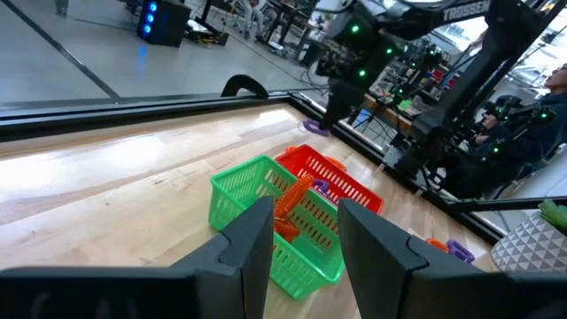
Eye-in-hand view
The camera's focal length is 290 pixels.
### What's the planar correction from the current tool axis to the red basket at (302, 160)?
right 1.5cm, down 10.0cm

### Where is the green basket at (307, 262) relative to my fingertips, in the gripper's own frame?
right 0.9cm, down 11.1cm, forward 10.8cm

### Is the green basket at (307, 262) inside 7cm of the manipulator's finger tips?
no

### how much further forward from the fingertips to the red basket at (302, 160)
33.9cm

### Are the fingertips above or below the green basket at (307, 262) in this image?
above

